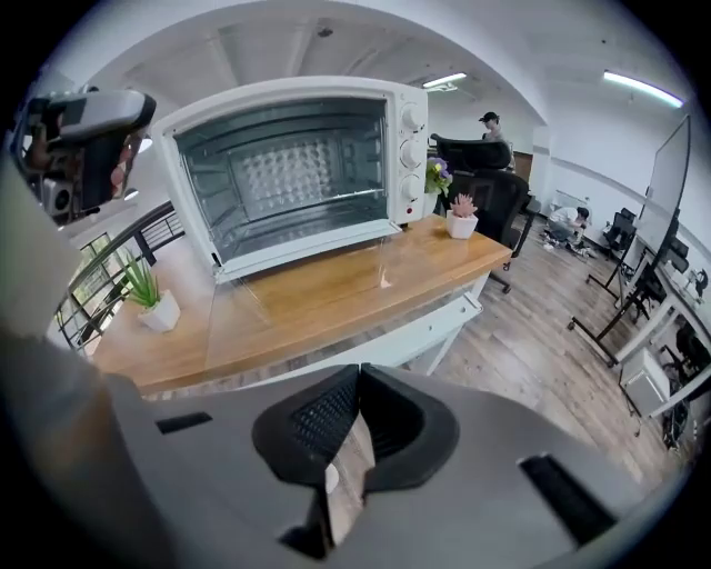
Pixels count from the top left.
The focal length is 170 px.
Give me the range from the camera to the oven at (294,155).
About 364 mm
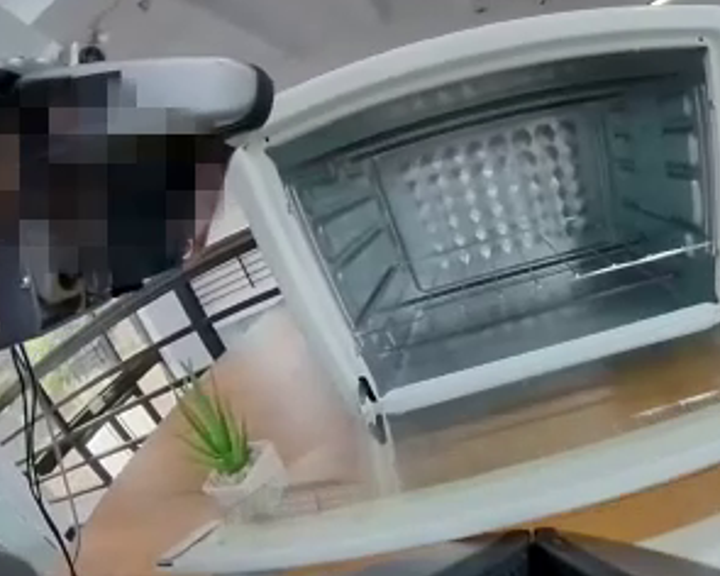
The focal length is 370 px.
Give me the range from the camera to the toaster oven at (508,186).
About 456 mm
